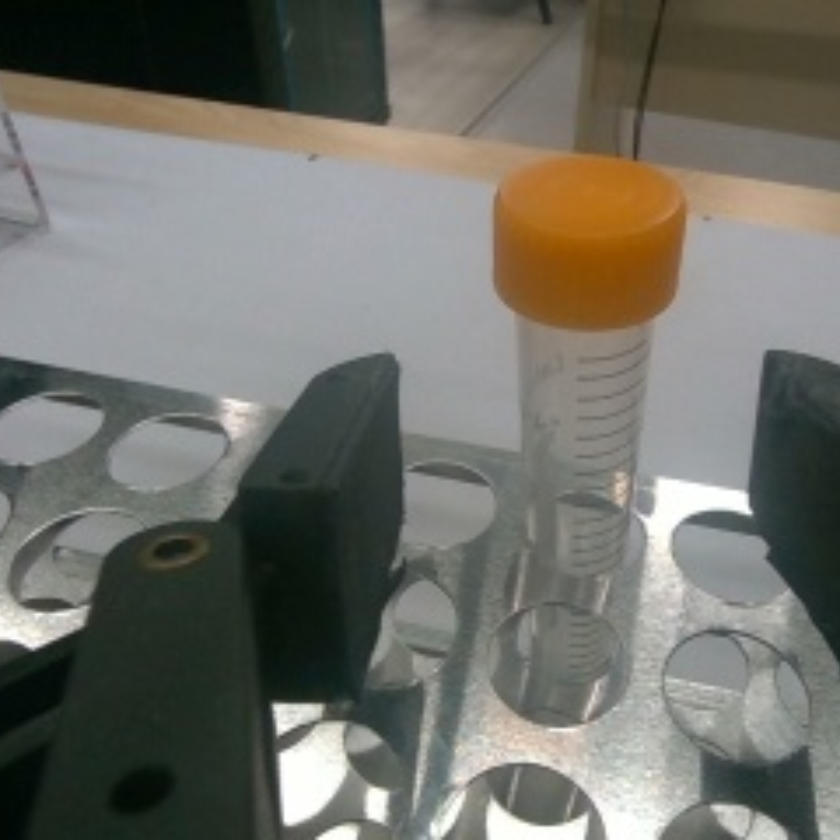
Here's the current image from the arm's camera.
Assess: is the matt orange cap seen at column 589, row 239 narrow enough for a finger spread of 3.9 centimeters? Yes
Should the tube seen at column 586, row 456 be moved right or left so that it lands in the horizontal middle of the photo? Left
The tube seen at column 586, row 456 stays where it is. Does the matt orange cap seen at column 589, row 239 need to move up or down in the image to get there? Down
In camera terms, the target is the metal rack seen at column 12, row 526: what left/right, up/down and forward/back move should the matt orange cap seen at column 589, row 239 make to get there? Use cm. Left: 8.2 centimeters, down: 3.4 centimeters, forward: 3.7 centimeters
